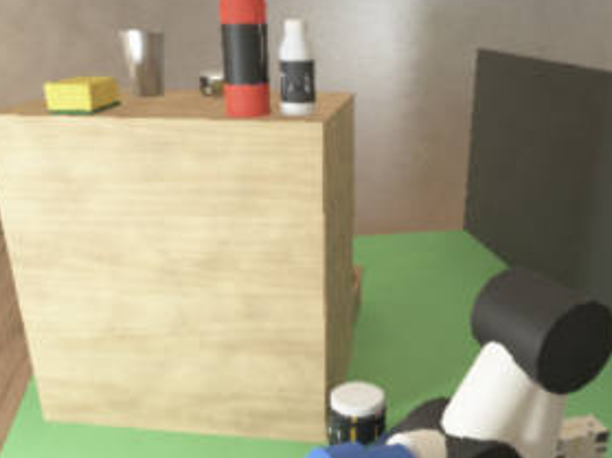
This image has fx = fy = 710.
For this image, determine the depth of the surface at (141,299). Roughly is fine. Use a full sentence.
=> Along the camera's viewing axis, the surface at (141,299) is 1064mm out.
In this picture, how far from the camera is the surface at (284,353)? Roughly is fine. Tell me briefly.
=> The camera depth at the surface at (284,353) is 1047mm.
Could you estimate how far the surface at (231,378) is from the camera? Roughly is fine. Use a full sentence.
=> In camera coordinates, the surface at (231,378) has a depth of 1076mm.
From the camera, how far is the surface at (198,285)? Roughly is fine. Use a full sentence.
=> In camera coordinates, the surface at (198,285) has a depth of 1040mm.
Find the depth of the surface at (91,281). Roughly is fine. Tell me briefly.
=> The depth of the surface at (91,281) is 1071mm.
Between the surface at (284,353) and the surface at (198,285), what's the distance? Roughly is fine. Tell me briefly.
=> Straight-line distance, the surface at (284,353) to the surface at (198,285): 160mm.
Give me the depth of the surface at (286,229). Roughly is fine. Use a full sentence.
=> The surface at (286,229) has a depth from the camera of 989mm.
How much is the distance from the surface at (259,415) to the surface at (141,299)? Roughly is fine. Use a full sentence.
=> The distance from the surface at (259,415) to the surface at (141,299) is 254mm.
